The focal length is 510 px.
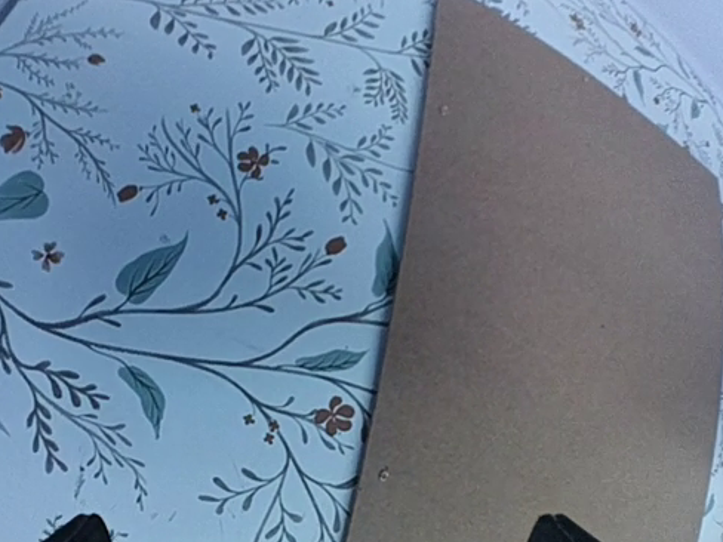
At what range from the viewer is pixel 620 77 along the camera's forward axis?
1.073 ft

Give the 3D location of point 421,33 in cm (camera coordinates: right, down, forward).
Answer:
(3.3, -12.6, 24.7)

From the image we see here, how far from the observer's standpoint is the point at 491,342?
0.747 ft

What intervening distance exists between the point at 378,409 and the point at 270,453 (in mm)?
47

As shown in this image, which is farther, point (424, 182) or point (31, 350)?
point (424, 182)

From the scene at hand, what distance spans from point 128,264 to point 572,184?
0.773 ft

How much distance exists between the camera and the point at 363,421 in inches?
7.76

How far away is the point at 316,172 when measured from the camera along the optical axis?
20.6 centimetres

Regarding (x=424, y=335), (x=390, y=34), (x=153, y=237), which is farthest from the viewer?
(x=390, y=34)

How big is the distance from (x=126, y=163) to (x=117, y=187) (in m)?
0.010

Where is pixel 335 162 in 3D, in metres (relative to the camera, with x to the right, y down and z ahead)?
(-0.011, -0.046, 0.211)

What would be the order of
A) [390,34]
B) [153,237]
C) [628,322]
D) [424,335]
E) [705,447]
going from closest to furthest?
1. [153,237]
2. [424,335]
3. [390,34]
4. [628,322]
5. [705,447]

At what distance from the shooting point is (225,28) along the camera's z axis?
0.658ft

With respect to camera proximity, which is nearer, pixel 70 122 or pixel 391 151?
pixel 70 122

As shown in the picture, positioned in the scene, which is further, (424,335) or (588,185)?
(588,185)

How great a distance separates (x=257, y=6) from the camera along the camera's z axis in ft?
0.686

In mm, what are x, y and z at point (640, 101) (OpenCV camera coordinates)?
(215, -131, 335)

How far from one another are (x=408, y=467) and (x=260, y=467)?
0.063 meters

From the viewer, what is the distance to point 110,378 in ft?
0.521

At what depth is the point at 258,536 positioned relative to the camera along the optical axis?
170 mm

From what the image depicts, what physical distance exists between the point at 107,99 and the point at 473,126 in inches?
6.78

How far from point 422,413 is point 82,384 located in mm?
136

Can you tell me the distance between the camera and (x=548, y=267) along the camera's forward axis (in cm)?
25.2
